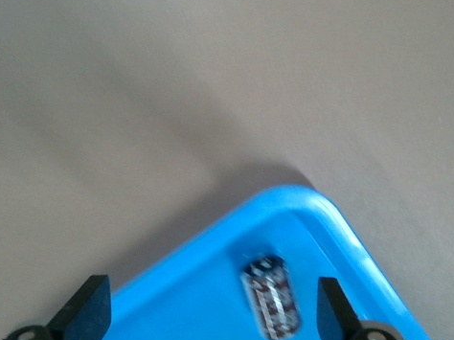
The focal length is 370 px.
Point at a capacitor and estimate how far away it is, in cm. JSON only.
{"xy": [266, 281], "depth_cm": 23.1}
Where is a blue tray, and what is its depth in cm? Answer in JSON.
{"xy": [183, 327], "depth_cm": 26.5}
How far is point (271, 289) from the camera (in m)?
0.23
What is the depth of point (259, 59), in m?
0.24
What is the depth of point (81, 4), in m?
0.23
